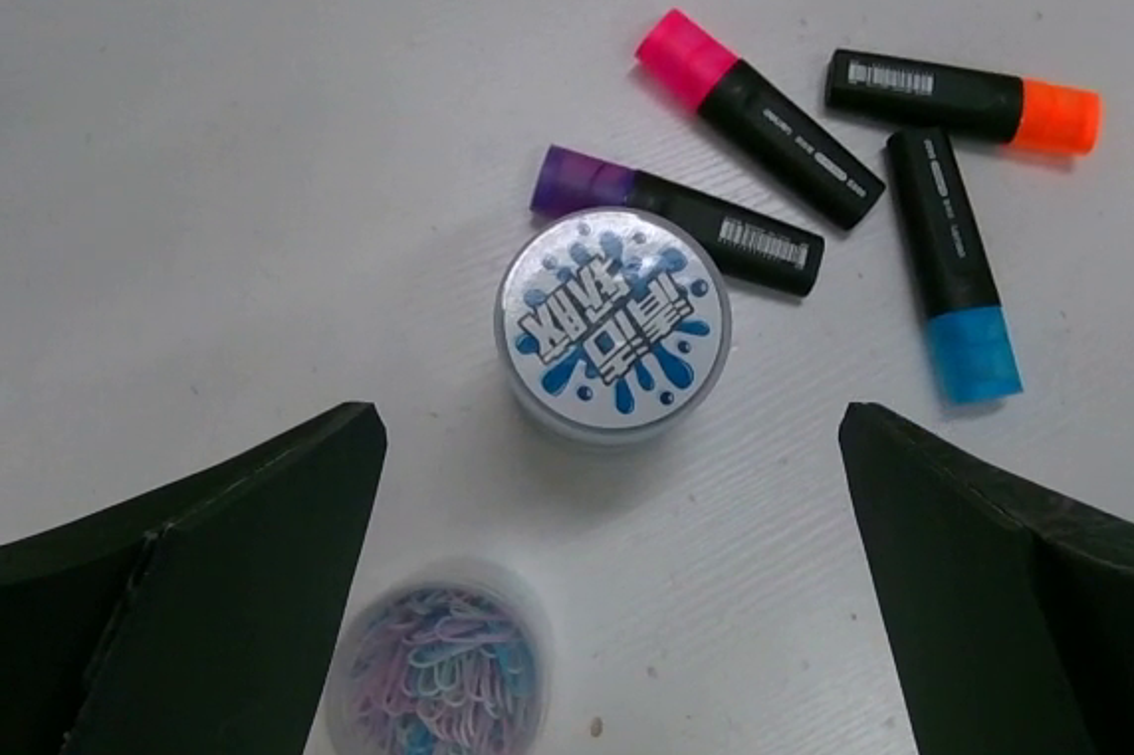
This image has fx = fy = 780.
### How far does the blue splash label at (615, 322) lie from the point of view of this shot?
20.7 centimeters.

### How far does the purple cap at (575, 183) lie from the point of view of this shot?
27.0 centimeters.

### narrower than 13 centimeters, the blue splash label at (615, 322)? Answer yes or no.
Yes.

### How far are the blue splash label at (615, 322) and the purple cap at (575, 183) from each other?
8.2 centimeters.

